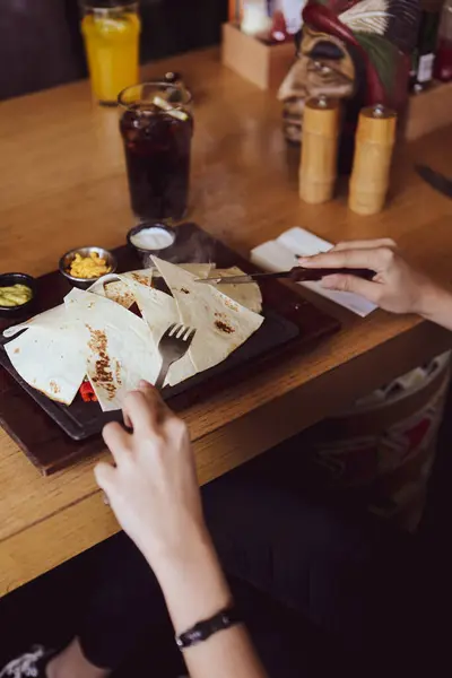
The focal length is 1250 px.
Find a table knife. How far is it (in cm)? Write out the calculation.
Position in the image: (288, 275)
Endpoints: (196, 281), (374, 272)
Size in pixels = sqrt((374 - 196)^2 + (281 - 272)^2) = 178 px
Actual size ≈ 18.2 cm
Distance from the camera = focal length * actual size / size in pixels = 1250 * 18.2 / 178 = 127.8 cm
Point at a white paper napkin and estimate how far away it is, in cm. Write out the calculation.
Position in the image: (306, 248)
Endpoints: (269, 241), (371, 311)
Size in pixels = sqrt((371 - 269)^2 + (311 - 241)^2) = 124 px
Actual size ≈ 13.6 cm
Distance from the camera = focal length * actual size / size in pixels = 1250 * 13.6 / 124 = 137.1 cm
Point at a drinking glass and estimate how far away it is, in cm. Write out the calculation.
Position in the image: (157, 148)
Endpoints: (154, 81), (161, 219)
Size in pixels = sqrt((161 - 154)^2 + (219 - 81)^2) = 138 px
Actual size ≈ 15.6 cm
Distance from the camera = focal length * actual size / size in pixels = 1250 * 15.6 / 138 = 141.3 cm
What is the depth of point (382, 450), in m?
1.592
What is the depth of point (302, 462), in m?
1.628
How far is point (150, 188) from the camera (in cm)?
141.1
